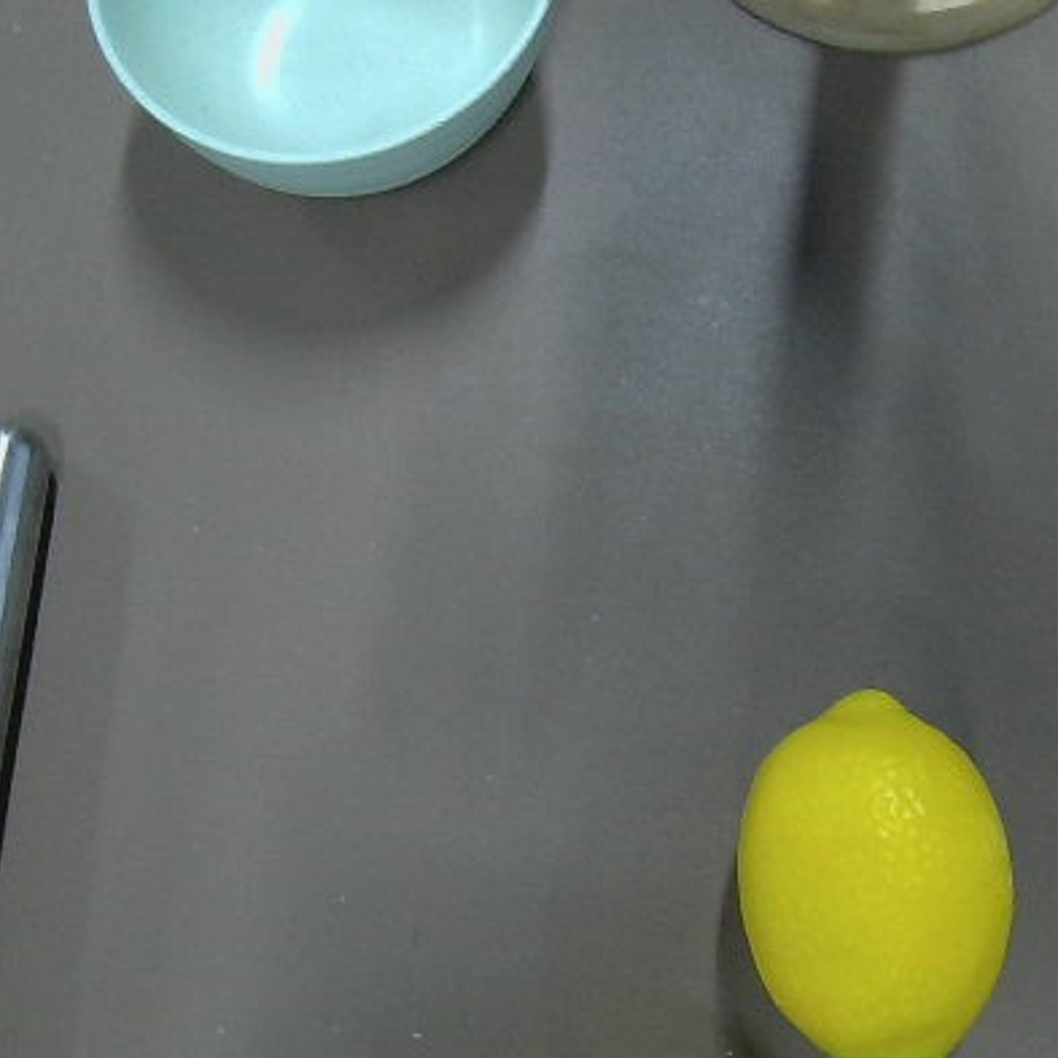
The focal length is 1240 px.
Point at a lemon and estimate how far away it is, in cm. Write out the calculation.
Pixel: (873, 841)
Edges: (760, 770), (987, 996)
Apparent size = sqrt((987 - 760)^2 + (996 - 770)^2) = 320 px
Physical size: about 7.2 cm
Depth = focal length * physical size / apparent size = 1240 * 7.2 / 320 = 27.9 cm
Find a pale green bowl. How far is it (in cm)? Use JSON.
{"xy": [310, 95], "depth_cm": 39.2}
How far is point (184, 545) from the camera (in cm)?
37.5
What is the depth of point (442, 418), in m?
0.374
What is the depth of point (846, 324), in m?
0.368
